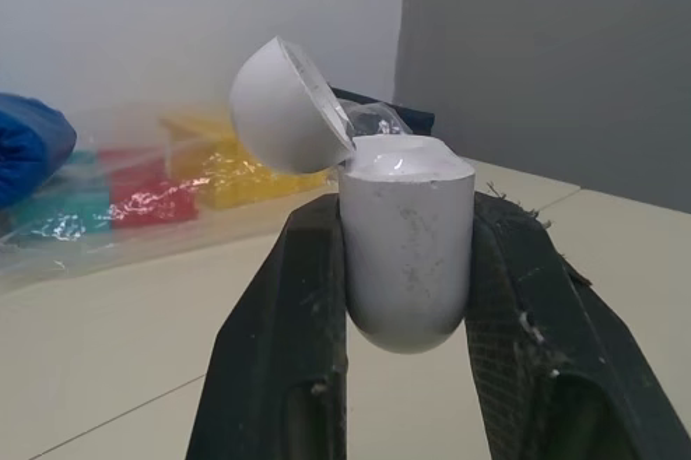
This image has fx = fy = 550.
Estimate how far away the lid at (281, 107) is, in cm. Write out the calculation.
Physical span ≈ 2.0 cm
Opposite edges: (247, 59), (324, 168)
Apparent span = √((324 − 247)² + (168 − 59)²) = 133 px
Depth = focal length × physical span / apparent span = 550 × 2.0 / 133 = 8.3 cm
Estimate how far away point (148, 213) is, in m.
0.424
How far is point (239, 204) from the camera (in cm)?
48.3
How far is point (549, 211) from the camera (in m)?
0.596
